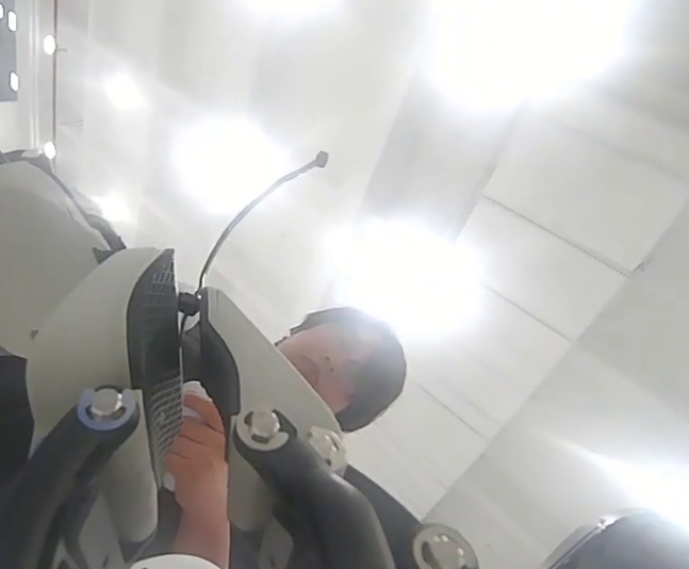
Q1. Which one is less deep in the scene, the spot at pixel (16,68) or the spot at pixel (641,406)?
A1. Should be the spot at pixel (641,406).

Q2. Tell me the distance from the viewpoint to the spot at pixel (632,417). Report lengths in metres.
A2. I'd say 4.80m.

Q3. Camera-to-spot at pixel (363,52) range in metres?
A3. The spot at pixel (363,52) sits about 4.50m away.

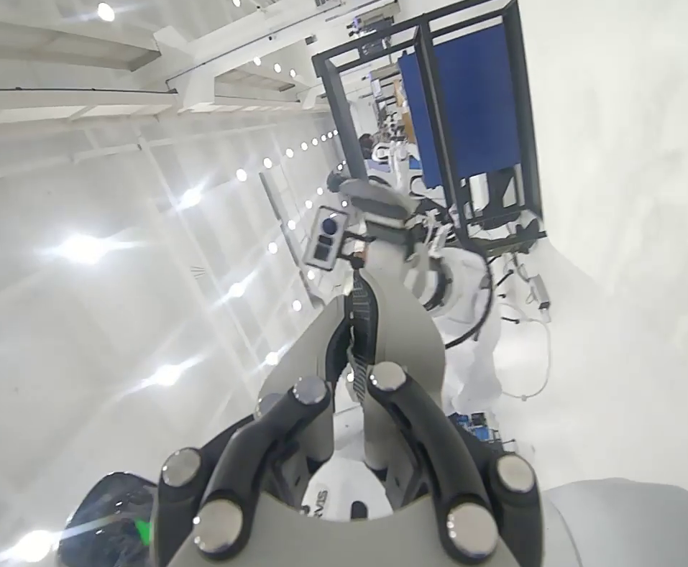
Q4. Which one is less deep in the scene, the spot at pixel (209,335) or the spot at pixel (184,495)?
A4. Should be the spot at pixel (184,495).

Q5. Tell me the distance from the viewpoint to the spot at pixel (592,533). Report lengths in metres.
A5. I'd say 0.39m.

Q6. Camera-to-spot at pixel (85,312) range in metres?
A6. The spot at pixel (85,312) sits about 3.61m away.

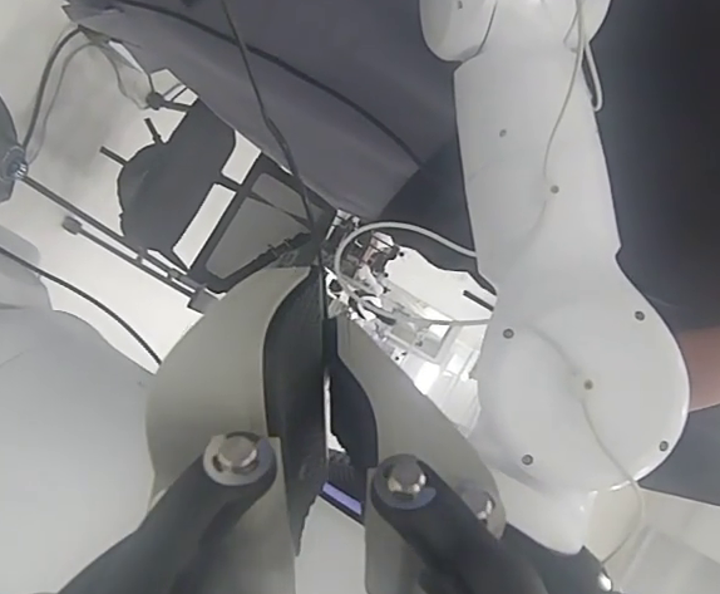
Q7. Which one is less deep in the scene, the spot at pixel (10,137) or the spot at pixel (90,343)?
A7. Should be the spot at pixel (90,343).

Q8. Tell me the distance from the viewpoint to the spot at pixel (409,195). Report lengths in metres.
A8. I'd say 0.55m.

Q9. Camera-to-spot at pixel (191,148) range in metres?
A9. The spot at pixel (191,148) sits about 1.61m away.

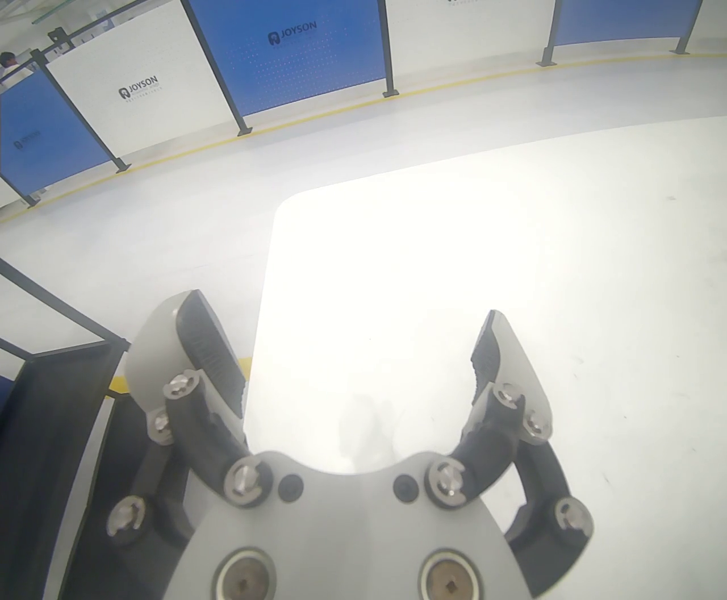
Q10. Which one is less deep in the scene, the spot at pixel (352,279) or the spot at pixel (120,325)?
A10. Should be the spot at pixel (352,279).

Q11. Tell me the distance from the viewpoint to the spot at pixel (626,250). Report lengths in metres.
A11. I'd say 0.27m.

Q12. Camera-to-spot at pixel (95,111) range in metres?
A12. The spot at pixel (95,111) sits about 2.40m away.

